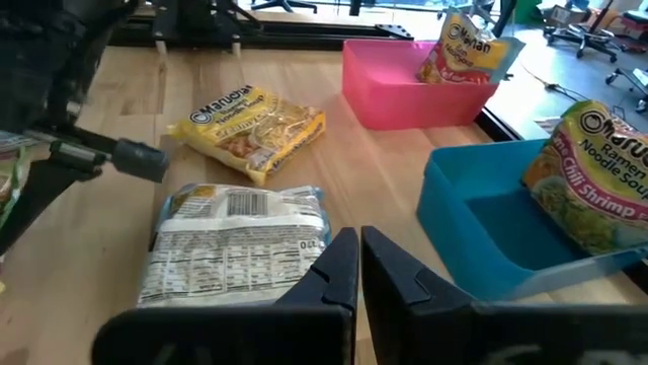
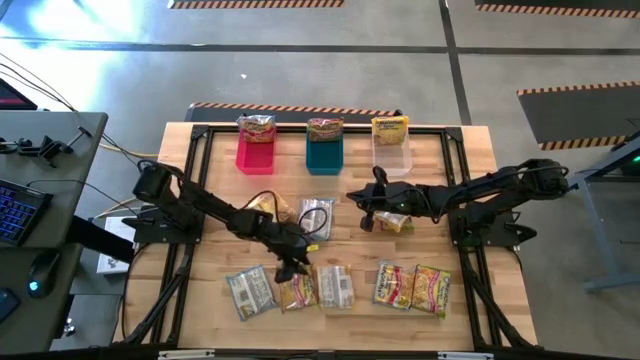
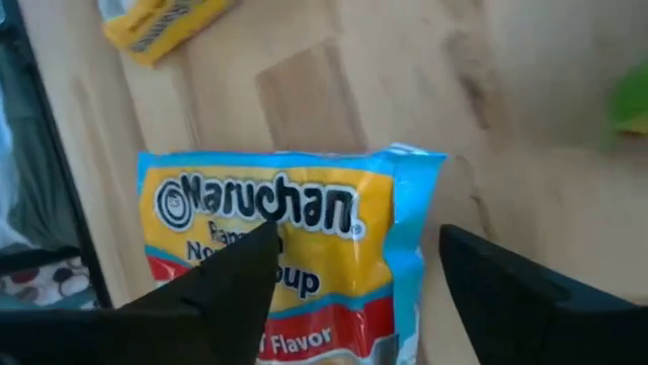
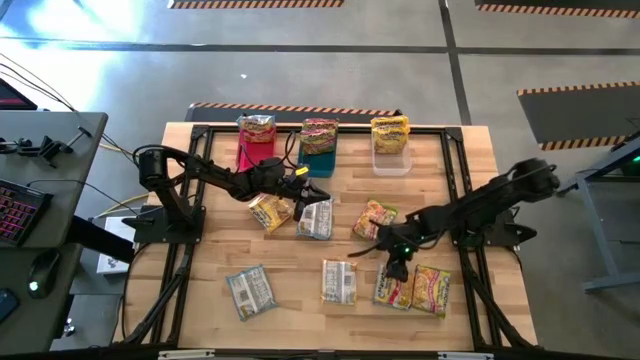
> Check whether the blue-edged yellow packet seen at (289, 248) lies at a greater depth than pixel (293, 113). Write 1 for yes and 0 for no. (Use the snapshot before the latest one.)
0
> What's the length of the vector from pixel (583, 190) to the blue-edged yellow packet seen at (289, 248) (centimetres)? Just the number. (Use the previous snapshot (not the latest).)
9
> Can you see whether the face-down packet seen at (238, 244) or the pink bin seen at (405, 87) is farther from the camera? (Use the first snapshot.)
pink bin
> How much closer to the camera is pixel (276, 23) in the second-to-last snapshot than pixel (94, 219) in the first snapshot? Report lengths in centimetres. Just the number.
13
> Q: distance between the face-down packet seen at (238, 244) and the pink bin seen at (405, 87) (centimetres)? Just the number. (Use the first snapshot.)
25
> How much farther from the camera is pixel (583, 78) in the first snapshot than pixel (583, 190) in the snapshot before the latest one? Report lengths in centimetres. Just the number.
298
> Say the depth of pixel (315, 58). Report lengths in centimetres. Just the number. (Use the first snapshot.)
55
